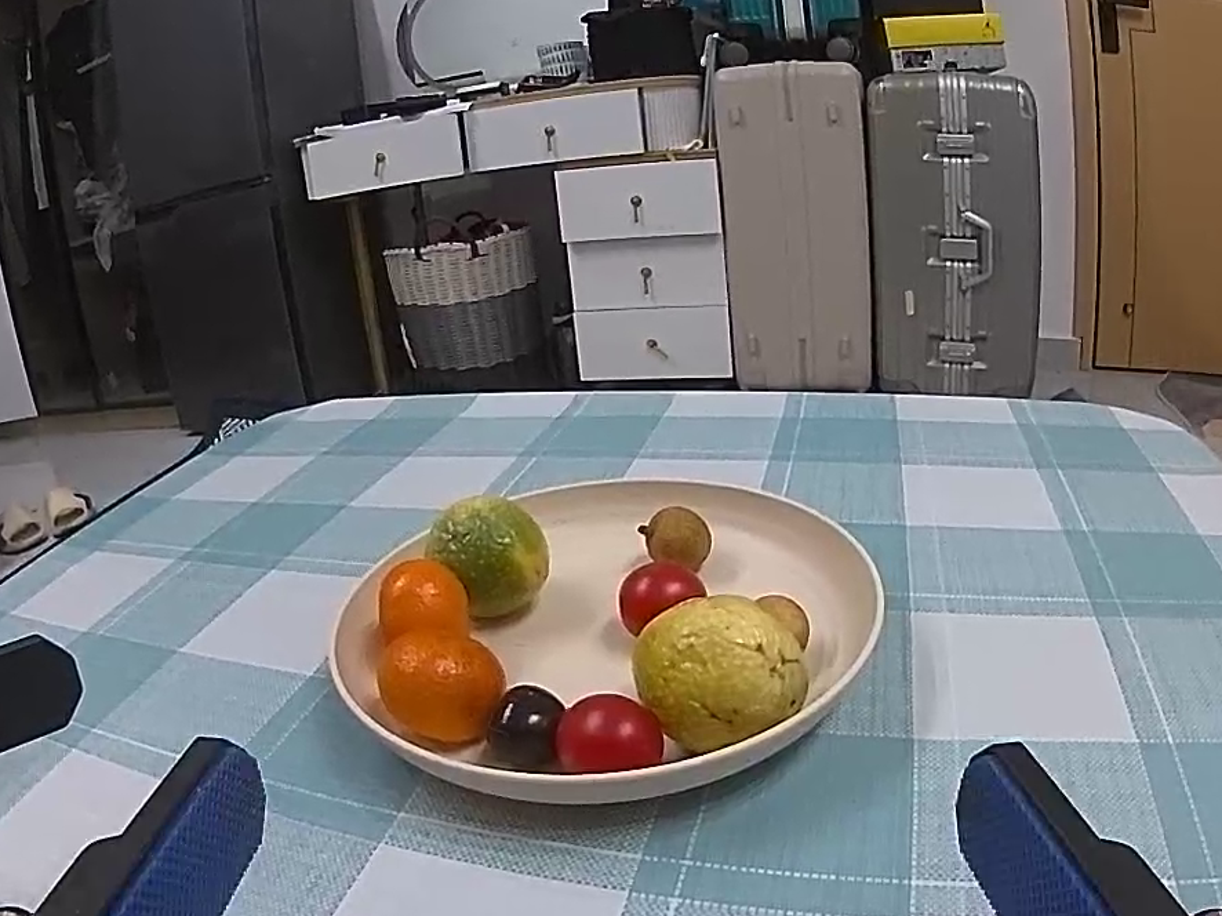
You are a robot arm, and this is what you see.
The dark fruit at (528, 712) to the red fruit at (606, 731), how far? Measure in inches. Straight line: 1.3 in.
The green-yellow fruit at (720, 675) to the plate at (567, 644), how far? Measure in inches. Straight line: 4.5 in.
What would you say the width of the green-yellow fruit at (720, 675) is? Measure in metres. I'd estimate 0.051 m.
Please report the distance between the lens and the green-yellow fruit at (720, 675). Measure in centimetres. The depth is 26.6 cm.
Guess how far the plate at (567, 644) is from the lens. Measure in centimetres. Somewhere near 36.7 cm.
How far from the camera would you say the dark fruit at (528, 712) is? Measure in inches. Around 11.3 in.
